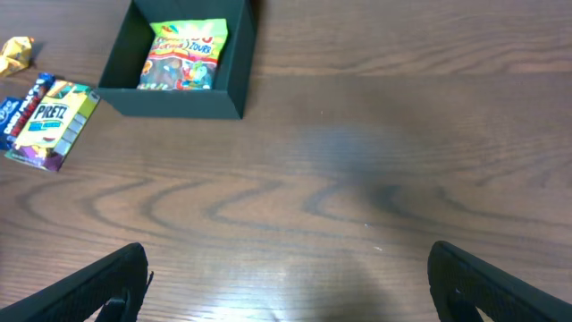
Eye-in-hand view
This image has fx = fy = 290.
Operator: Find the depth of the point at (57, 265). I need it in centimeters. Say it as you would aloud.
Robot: Forty centimetres.
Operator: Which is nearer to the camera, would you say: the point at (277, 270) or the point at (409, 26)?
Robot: The point at (277, 270).
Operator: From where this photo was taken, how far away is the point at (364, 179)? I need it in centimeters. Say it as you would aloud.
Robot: Forty centimetres.
